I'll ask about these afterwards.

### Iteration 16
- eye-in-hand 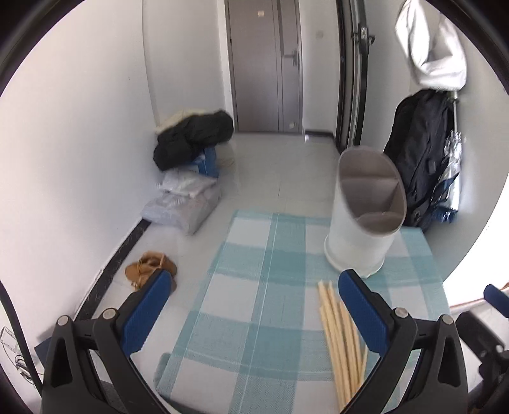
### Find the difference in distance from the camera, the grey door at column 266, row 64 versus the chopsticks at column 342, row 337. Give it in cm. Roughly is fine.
155 centimetres

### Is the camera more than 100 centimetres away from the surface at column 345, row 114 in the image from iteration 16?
Yes

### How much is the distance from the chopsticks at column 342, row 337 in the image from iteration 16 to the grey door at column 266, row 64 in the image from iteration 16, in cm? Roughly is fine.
247 centimetres


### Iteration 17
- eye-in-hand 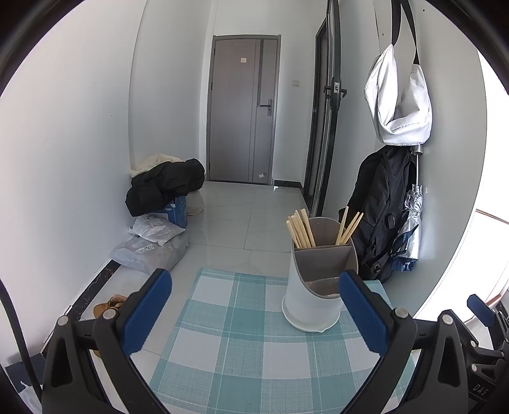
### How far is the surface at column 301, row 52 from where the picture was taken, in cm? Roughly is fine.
170 centimetres

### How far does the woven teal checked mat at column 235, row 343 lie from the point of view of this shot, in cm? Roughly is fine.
28 centimetres

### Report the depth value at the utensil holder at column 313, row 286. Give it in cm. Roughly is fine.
27 centimetres

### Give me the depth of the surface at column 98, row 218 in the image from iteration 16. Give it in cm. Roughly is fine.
69 centimetres

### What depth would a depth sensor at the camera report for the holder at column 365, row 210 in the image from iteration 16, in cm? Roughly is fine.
25 centimetres

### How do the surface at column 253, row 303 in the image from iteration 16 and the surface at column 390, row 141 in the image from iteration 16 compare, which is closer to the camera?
The surface at column 253, row 303 in the image from iteration 16

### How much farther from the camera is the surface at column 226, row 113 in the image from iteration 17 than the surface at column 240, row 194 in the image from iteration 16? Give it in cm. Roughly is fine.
93 centimetres

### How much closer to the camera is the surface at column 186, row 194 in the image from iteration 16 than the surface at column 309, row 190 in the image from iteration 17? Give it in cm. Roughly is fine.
113 centimetres

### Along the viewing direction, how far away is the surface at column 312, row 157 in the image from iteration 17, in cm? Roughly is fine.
206 centimetres

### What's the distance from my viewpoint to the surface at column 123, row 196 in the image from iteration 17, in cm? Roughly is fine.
98 centimetres

